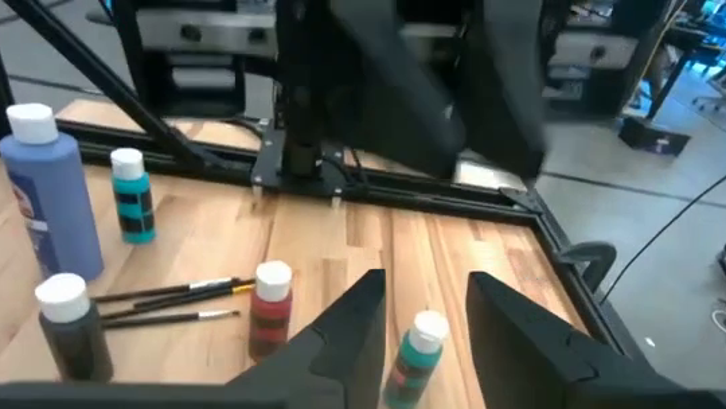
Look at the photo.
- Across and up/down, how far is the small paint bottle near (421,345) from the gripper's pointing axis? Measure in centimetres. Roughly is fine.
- 1 cm right, 13 cm down
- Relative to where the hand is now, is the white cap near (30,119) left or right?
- left
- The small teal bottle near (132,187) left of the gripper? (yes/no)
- yes
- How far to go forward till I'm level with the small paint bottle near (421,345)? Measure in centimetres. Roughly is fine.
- 19 cm
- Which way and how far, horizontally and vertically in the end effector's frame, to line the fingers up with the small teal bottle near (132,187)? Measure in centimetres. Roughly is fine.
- 27 cm left, 4 cm down
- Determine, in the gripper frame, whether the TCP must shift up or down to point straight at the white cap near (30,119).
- up
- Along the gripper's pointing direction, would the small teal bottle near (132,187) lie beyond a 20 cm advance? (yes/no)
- yes
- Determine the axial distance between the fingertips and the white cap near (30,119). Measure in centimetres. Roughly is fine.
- 24 cm
